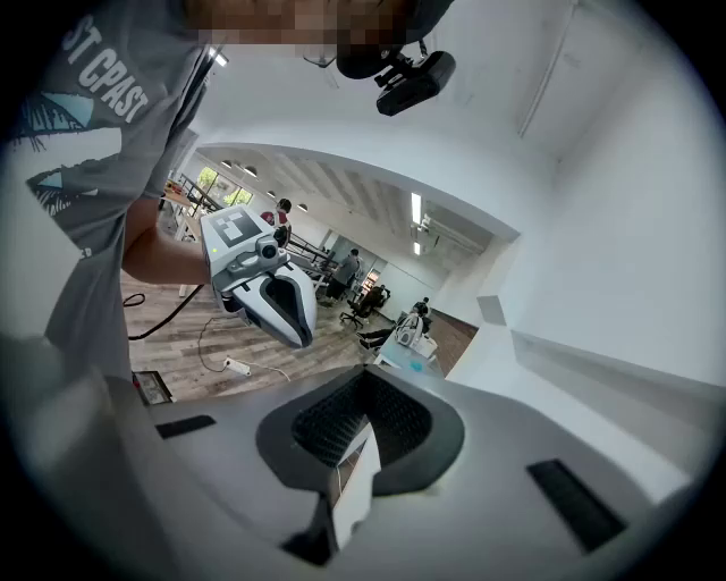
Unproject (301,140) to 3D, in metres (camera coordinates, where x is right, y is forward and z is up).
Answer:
(-0.729, 1.517, 1.654)

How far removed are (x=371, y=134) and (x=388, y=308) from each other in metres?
4.22

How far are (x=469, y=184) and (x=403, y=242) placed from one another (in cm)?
400.5

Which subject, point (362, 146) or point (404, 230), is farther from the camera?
point (404, 230)

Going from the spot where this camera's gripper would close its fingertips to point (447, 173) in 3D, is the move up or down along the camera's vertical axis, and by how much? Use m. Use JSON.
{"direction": "up", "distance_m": 0.904}

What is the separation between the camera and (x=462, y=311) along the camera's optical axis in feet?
6.83

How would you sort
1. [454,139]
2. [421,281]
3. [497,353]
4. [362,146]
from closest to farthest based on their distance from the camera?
[497,353] → [454,139] → [362,146] → [421,281]

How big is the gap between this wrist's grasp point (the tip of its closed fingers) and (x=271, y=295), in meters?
0.15

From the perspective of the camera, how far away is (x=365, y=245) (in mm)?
5179

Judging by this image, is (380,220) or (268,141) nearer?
(268,141)

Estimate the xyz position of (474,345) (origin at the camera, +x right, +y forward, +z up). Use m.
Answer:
(0.809, 1.124, -0.436)

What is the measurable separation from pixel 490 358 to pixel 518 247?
712 mm

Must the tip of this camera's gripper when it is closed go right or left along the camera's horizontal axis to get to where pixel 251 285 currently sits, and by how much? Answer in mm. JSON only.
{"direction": "left", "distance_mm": 125}

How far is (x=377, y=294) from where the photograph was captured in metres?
4.45

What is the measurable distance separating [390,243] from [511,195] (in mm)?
4178

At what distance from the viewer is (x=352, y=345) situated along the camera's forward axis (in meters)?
2.94

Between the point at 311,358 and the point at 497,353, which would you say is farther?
the point at 311,358

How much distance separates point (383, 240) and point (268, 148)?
3.83 meters

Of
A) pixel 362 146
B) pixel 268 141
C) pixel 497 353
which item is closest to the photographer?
pixel 497 353

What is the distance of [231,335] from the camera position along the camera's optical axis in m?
1.46

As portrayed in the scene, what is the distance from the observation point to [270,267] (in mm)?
197

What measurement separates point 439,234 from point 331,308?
2.92 meters

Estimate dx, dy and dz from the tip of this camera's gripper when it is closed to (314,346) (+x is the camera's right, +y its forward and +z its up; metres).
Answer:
(-0.703, 2.152, -0.772)

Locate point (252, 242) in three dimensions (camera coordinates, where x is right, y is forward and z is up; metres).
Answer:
(-0.138, 0.183, 0.055)

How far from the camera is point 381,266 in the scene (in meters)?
5.03

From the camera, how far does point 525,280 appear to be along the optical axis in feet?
2.67

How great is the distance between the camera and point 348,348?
9.052 feet
